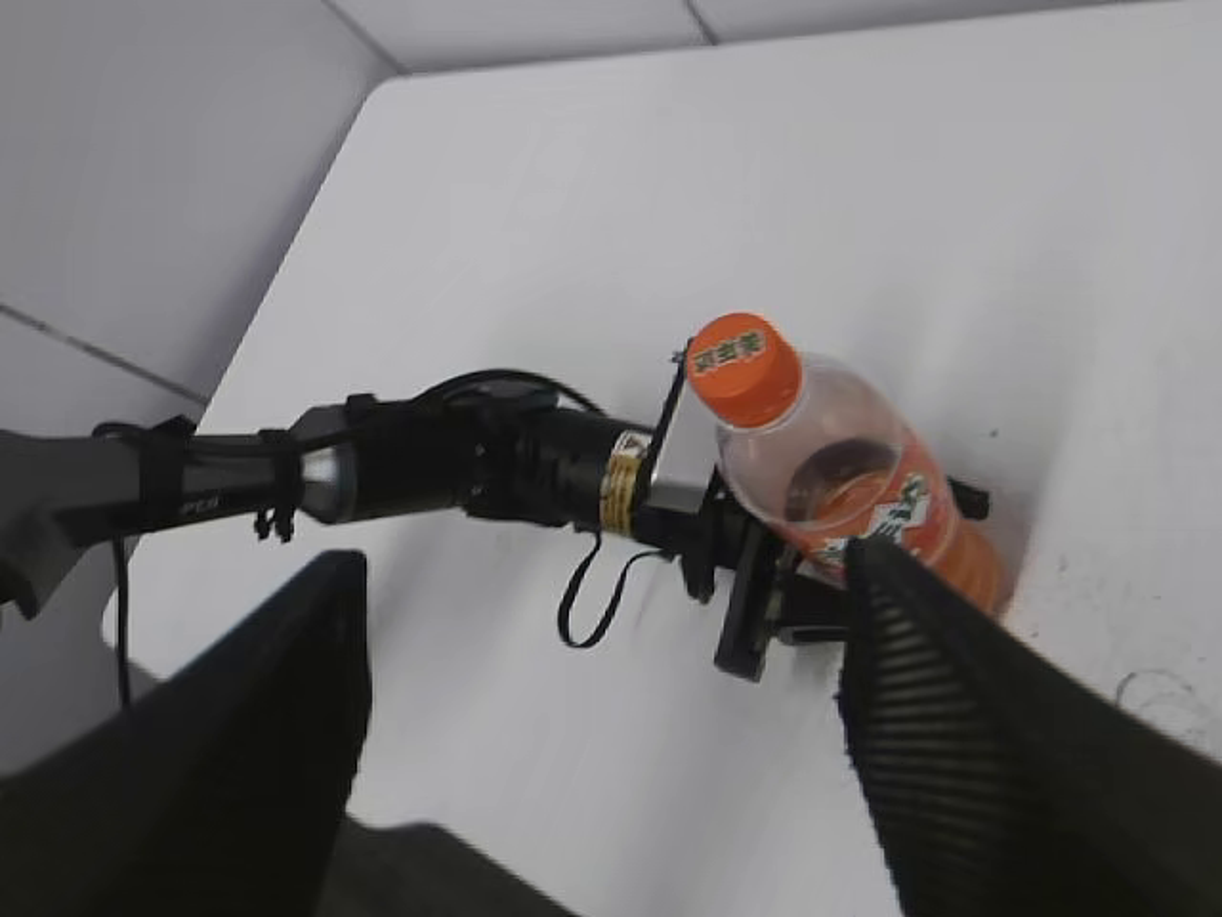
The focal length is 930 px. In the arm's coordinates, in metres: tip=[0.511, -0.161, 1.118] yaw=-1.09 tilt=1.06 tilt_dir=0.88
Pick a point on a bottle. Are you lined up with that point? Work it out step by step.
Bottle: pixel (862, 488)
Where the gripper would land, going straight down: (1084, 835)
Offset right in the image ≈ -0.014 m
Offset up in the image ≈ 0.086 m
Image right, in the arm's axes = (cos(yaw), sin(yaw)) = (cos(-1.09), sin(-1.09)) = (0.462, -0.887)
Image up, in the arm's axes = (-sin(yaw), cos(yaw)) = (0.887, 0.462)
Move = offset right × image right + offset up × image up = -0.014 × (0.462, -0.887) + 0.086 × (0.887, 0.462) = (0.070, 0.052) m
New position = tip + move = (0.511, -0.161) + (0.070, 0.052) = (0.581, -0.109) m
Distance to move = √(0.070² + 0.052²) = 0.087 m
Lined up (within 0.02 m)? 0.087 ≥ 0.02, so no
